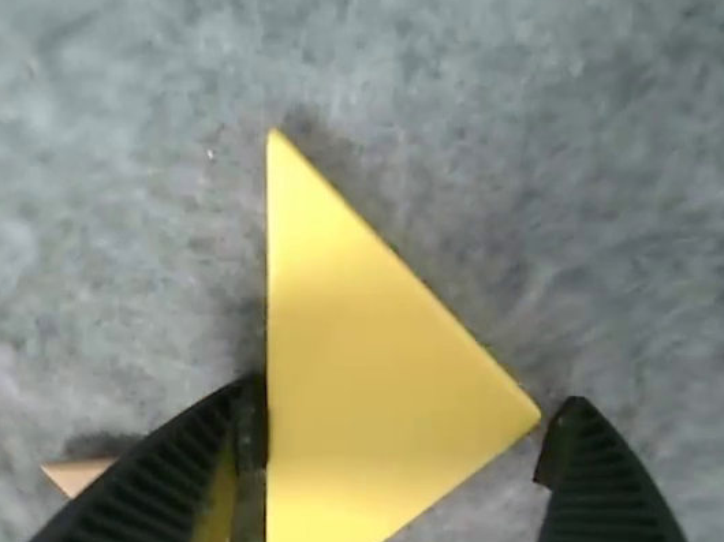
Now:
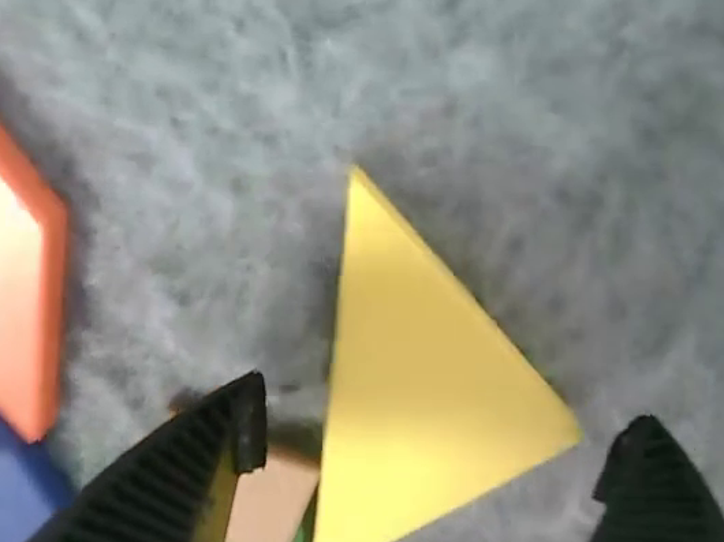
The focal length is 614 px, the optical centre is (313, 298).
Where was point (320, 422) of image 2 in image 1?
hidden
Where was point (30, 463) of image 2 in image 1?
out of view
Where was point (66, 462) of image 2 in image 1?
out of view
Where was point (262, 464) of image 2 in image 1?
hidden
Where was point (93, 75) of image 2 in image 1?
out of view
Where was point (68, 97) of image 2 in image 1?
out of view
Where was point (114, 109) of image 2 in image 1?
out of view
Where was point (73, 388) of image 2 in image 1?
out of view
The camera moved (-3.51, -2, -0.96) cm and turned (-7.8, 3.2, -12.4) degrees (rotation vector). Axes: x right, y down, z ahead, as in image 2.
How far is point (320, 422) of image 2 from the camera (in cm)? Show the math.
Match in image 1: hidden, so can't triangulate
Depth ≈ 13.3 cm
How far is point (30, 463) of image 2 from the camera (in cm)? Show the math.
Match in image 1: out of view, so can't triangulate
Depth ≈ 13.1 cm
